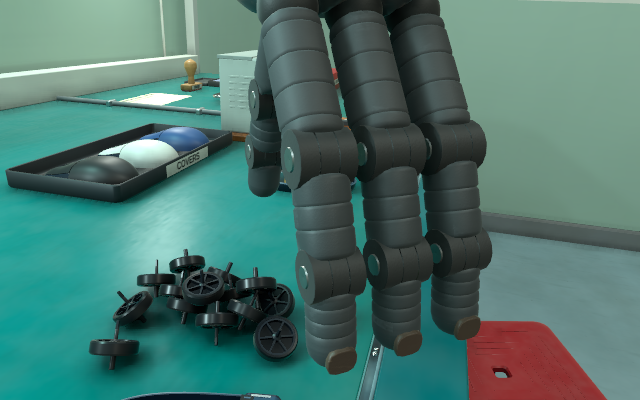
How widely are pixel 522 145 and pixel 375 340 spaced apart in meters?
2.210

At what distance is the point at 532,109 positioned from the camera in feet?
7.201

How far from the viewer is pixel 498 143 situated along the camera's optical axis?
228.5 centimetres

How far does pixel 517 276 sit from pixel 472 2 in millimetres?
1226

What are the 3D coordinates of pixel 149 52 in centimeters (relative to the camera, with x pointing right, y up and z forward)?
(-51.0, 44.1, 140.8)

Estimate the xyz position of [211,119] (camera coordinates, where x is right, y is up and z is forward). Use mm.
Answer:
(-202, 150, 876)

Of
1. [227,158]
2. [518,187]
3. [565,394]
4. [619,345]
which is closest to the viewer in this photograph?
[227,158]

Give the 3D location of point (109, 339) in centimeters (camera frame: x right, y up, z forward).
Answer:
(-11.7, -7.8, 26.2)

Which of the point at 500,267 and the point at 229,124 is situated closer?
the point at 229,124

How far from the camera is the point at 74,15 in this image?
1112mm

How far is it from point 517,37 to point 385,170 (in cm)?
227.3

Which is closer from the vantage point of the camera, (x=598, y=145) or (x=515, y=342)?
(x=515, y=342)

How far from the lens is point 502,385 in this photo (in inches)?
28.38

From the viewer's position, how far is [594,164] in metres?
2.206

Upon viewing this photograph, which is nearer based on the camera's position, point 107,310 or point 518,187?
point 107,310

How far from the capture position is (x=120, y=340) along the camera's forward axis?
0.264m

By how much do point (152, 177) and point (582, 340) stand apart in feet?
5.279

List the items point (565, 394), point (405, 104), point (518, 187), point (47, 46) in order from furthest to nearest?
point (518, 187)
point (47, 46)
point (565, 394)
point (405, 104)

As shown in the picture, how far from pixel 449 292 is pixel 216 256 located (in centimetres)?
25.6

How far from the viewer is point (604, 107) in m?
2.116

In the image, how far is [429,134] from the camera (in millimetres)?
148

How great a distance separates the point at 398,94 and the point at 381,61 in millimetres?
11

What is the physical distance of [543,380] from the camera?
2.407ft
